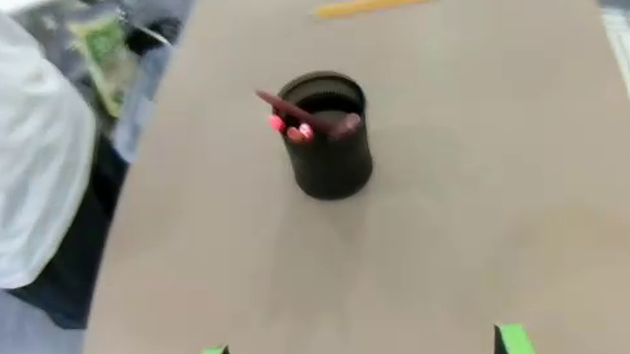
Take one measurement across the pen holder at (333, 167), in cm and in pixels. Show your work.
Real span ~ 12.3 cm
Opposite edges: (318, 72), (333, 198)
Apparent span = sqrt((333 - 318)**2 + (198 - 72)**2) = 127 px
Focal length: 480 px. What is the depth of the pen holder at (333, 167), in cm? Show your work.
Depth = focal length * real span / apparent span = 480 * 12.3 / 127 = 46.5 cm
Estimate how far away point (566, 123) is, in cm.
49.5
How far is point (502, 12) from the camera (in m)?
0.587
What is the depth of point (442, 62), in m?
0.550
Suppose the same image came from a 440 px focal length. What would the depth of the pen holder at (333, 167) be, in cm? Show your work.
Depth = focal length * real span / apparent span = 440 * 12.3 / 127 = 42.6 cm
